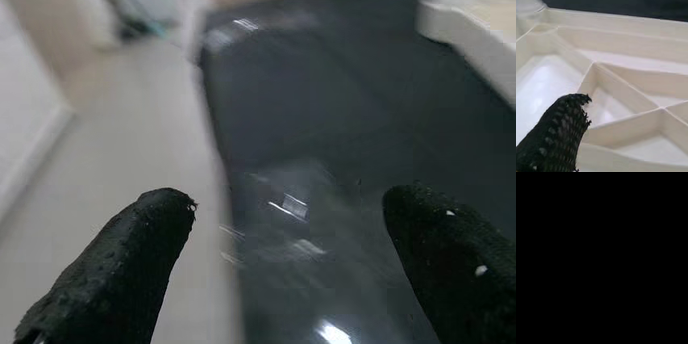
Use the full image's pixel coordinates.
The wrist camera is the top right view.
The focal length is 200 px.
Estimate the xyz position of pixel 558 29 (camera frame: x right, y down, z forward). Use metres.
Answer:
(-0.059, -0.079, 0.289)

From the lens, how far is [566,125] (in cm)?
7.7

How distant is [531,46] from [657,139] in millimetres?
208

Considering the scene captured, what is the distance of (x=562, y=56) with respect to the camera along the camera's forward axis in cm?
27.6

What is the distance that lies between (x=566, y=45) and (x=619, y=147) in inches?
5.96

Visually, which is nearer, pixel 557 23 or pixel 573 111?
pixel 573 111

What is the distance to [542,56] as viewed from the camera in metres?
0.285

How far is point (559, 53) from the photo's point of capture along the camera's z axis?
0.278 metres

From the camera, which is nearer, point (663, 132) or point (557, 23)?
point (663, 132)

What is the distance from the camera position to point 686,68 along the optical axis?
23.6cm

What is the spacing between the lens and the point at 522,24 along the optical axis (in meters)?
0.304

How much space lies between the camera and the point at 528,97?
232 mm

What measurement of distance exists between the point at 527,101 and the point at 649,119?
0.135 m

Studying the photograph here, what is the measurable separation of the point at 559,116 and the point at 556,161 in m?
0.016

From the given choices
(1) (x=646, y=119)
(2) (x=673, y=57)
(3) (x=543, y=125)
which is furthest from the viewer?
(2) (x=673, y=57)

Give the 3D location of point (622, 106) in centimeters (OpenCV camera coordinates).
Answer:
(2.2, 2.2, 20.6)

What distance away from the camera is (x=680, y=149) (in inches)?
6.49

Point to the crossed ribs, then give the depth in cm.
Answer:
(658, 115), 16.7 cm
